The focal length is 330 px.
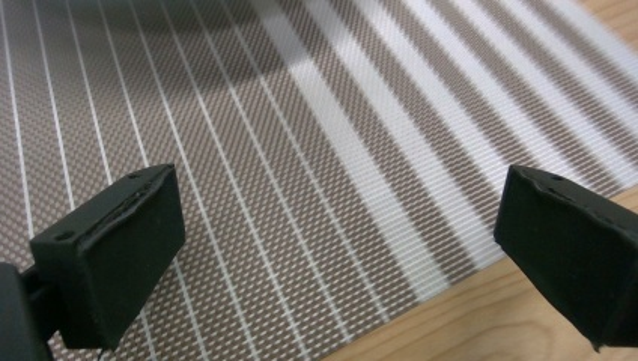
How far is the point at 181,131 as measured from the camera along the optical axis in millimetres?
121

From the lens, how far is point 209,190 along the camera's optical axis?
0.367 feet

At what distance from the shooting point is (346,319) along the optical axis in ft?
0.318

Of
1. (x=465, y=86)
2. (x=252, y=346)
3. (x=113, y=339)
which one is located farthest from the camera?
(x=465, y=86)

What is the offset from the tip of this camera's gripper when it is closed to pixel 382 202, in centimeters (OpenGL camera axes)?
(1.2, -0.5, -0.1)

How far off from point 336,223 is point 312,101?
5.1 cm

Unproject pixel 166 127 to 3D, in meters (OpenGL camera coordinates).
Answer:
(-0.057, 0.020, -0.122)

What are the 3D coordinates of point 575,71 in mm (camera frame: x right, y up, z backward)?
(113, 48, -143)

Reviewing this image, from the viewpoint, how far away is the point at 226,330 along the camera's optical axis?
0.309ft

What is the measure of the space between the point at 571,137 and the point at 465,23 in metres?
0.069

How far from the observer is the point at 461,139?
125 millimetres

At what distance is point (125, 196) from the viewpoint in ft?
0.230

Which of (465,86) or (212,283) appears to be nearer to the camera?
(212,283)

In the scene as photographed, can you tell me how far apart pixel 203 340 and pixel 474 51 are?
154mm

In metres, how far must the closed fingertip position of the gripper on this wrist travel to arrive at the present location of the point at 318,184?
0.011

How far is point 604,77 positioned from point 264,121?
5.85 inches

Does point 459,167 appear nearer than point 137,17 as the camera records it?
Yes

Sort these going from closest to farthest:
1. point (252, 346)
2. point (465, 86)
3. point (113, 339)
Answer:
1. point (113, 339)
2. point (252, 346)
3. point (465, 86)

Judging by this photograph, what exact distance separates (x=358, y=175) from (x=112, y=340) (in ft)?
0.274

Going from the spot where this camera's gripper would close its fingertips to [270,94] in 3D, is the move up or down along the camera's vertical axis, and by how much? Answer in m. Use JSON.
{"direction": "up", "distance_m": 0.036}

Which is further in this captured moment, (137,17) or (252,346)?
(137,17)

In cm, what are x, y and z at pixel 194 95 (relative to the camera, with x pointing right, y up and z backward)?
(-4.9, 3.4, -12.8)

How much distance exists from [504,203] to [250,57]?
0.361 feet

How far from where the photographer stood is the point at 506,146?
125 millimetres

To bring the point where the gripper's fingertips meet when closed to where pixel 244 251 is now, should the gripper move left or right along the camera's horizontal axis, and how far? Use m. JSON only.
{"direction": "left", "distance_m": 0.034}

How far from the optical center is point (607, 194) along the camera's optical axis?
118 millimetres

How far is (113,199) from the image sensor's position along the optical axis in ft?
0.225
